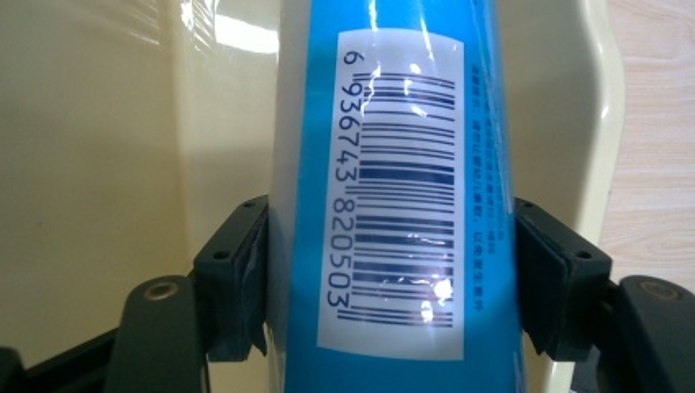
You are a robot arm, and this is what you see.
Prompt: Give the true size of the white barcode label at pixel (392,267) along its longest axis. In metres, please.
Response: About 0.062 m

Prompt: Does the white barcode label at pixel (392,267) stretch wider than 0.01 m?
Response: Yes

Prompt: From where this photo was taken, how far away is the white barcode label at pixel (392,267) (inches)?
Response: About 2.5 in

